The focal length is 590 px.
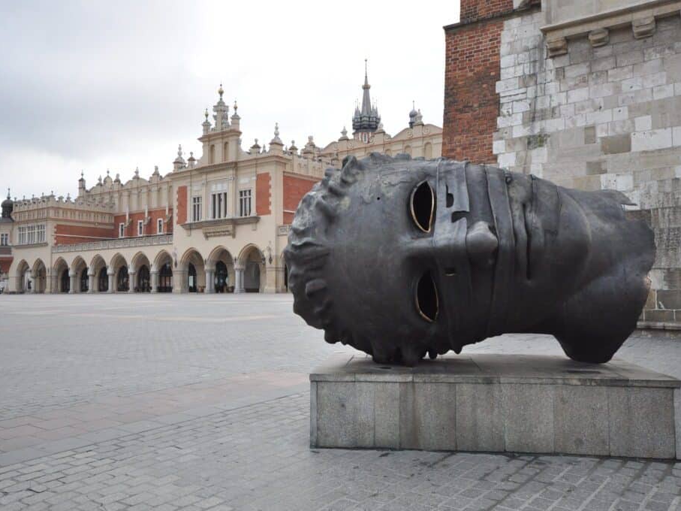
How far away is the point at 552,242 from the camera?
3.60 meters

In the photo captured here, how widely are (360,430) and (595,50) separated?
9.25 meters

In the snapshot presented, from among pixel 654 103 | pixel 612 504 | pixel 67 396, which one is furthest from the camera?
pixel 654 103

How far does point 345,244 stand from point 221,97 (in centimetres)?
4785

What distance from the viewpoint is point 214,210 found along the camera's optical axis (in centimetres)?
4730

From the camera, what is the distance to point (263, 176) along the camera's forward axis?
4382 centimetres

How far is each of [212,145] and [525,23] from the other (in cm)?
3931

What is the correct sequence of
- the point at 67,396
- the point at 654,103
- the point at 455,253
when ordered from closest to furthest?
the point at 455,253
the point at 67,396
the point at 654,103

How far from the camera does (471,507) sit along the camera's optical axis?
278 cm

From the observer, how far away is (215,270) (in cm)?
4764

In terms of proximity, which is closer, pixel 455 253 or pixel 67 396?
pixel 455 253

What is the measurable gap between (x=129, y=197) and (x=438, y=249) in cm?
6608

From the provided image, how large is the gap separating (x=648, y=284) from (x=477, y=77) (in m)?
8.97

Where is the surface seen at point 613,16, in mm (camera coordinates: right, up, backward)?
(4605, 4029, -10059)

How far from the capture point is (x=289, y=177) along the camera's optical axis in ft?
144

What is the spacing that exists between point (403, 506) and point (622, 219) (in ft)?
7.71

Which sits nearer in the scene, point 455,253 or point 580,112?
point 455,253

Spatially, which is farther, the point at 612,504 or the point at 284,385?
the point at 284,385

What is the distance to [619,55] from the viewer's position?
1021 centimetres

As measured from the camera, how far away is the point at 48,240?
60.3 m

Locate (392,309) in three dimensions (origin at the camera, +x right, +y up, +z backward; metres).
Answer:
(0.32, -0.33, -3.63)

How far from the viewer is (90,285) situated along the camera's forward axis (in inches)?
2187

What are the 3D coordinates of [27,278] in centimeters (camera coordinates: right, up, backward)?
(-3500, -256, -6581)
